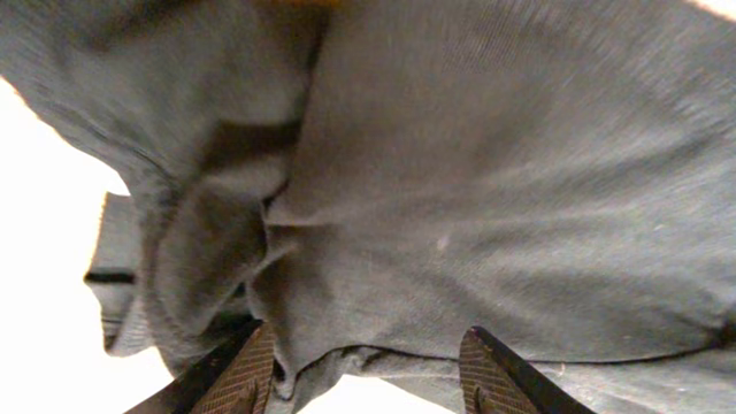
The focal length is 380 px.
The gripper is lined up with the black fabric at pixel <438, 166> once it moves 24 mm to the right and 29 mm up.
Counting only the direction the gripper points, the black fabric at pixel <438, 166> is ahead of the jaw tips by 48 mm.
